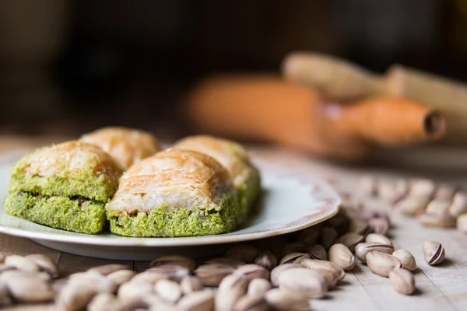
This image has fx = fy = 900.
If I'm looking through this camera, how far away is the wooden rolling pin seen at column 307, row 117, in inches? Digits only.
23.7
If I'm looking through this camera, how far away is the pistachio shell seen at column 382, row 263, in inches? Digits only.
14.3
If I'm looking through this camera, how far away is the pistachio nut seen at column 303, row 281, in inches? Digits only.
13.3
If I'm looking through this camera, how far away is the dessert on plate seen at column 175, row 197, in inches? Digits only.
14.1
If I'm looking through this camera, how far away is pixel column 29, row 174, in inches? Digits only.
14.6
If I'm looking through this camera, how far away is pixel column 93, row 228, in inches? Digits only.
14.1
